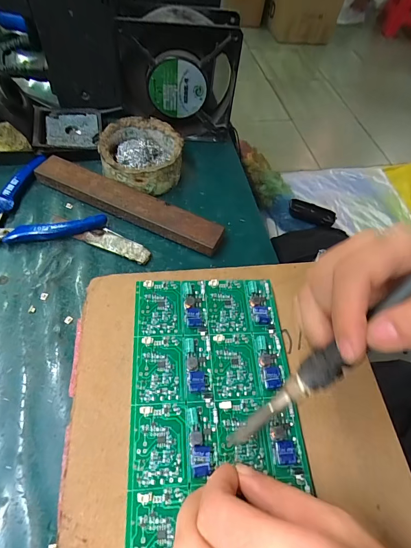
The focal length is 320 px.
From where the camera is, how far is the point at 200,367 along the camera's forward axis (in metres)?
0.22

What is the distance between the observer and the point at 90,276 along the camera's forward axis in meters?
0.28

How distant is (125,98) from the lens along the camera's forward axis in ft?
1.20

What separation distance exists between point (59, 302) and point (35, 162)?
16.3 cm

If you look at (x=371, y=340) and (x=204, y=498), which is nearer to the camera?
(x=204, y=498)

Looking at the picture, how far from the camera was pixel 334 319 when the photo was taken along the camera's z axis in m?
0.17

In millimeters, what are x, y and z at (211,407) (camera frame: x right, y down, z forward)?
(4, 86, 209)

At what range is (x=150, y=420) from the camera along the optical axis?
20.1cm

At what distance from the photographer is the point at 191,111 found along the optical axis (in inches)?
14.63

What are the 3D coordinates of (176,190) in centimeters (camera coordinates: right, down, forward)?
(-3.2, -9.1, 35.1)

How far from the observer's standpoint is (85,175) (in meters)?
0.33

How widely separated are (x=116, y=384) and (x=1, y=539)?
102 millimetres

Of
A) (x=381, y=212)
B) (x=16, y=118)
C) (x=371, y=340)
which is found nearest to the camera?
(x=371, y=340)

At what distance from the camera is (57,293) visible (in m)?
0.27

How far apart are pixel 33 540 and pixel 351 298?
0.738ft

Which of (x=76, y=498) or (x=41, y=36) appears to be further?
(x=41, y=36)

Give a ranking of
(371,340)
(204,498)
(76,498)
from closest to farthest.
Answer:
(204,498), (371,340), (76,498)

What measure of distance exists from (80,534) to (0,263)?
214 millimetres

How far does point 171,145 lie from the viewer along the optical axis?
0.37m

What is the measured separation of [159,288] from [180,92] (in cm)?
23.4

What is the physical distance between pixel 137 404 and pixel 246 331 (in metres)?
0.09

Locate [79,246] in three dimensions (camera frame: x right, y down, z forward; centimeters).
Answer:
(-11.7, -2.6, 29.8)

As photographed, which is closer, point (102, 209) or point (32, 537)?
point (32, 537)
